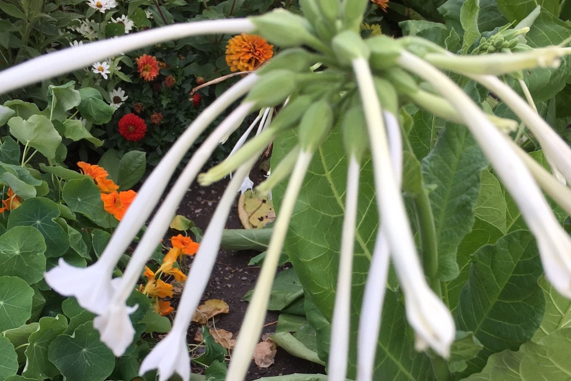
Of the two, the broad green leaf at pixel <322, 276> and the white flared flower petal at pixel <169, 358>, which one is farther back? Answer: The broad green leaf
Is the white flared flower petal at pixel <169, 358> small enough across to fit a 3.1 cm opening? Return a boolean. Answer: True
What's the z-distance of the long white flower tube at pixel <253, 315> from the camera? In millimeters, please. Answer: Roughly 273 mm
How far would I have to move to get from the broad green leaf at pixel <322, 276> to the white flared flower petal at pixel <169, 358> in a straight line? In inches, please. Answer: Roughly 7 in
